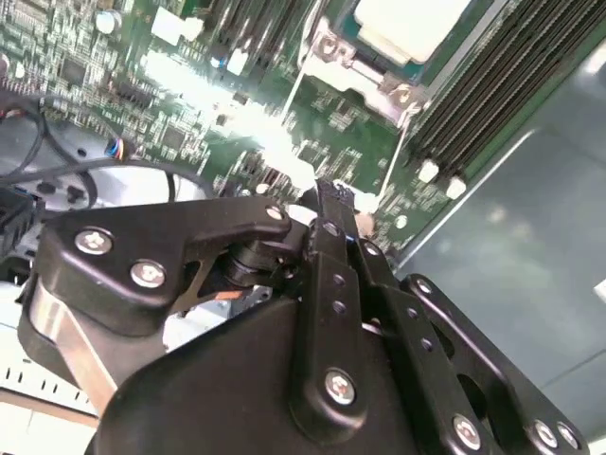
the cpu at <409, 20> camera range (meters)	0.17
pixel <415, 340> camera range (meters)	0.08
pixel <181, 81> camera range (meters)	0.20
